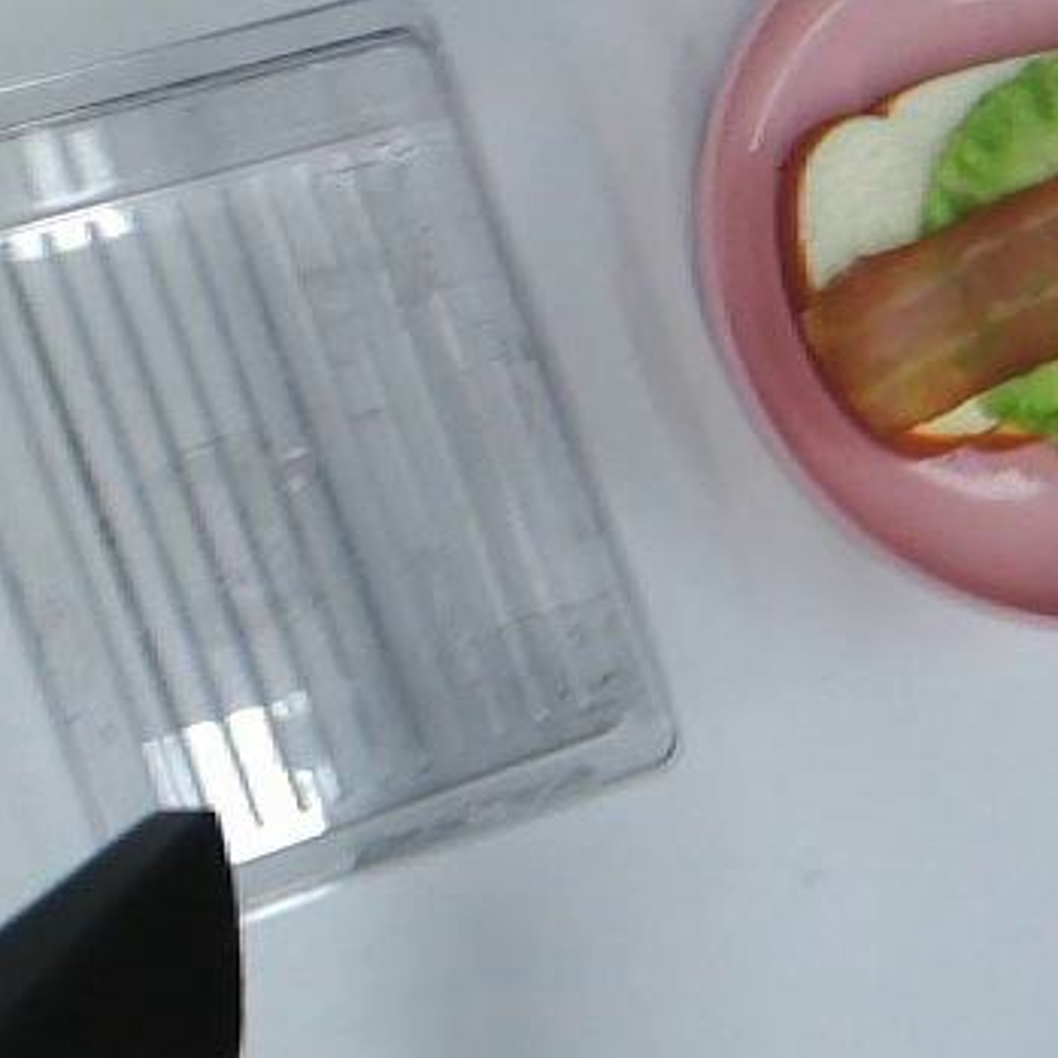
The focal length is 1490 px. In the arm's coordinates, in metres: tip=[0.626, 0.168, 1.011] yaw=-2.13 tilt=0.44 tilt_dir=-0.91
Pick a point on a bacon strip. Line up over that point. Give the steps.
Bacon strip: pixel (935, 319)
Going straight down, the gripper lands at: (480, 680)
Error right in the image ≈ 0.113 m
Error up in the image ≈ 0.094 m
Image right, in the arm's axes = (cos(yaw), sin(yaw)) = (cos(-2.13), sin(-2.13)) = (-0.531, -0.848)
Image up, in the arm's axes = (-sin(yaw), cos(yaw)) = (0.848, -0.531)
Move = error right × image right + error up × image up = 0.113 × (-0.531, -0.848) + 0.094 × (0.848, -0.531) = (0.020, -0.146) m
Target = tip + move = (0.626, 0.168) + (0.020, -0.146) = (0.646, 0.022) m
Distance to move = √(0.020² + (-0.146)²) = 0.147 m
Already lined up (within 0.02 m)? 0.147 ≥ 0.02, so no
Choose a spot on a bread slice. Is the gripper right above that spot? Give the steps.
Bread slice: pixel (862, 171)
Going straight down, the gripper lands at: (480, 680)
Error right in the image ≈ 0.097 m
Error up in the image ≈ 0.135 m
Image right, in the arm's axes = (cos(yaw), sin(yaw)) = (cos(-2.13), sin(-2.13)) = (-0.531, -0.848)
Image up, in the arm's axes = (-sin(yaw), cos(yaw)) = (0.848, -0.531)
Move = error right × image right + error up × image up = 0.097 × (-0.531, -0.848) + 0.135 × (0.848, -0.531) = (0.063, -0.154) m
Target = tip + move = (0.626, 0.168) + (0.063, -0.154) = (0.689, 0.014) m
Distance to move = √(0.063² + (-0.154)²) = 0.166 m
Lined up (within 0.02 m)? 0.166 ≥ 0.02, so no
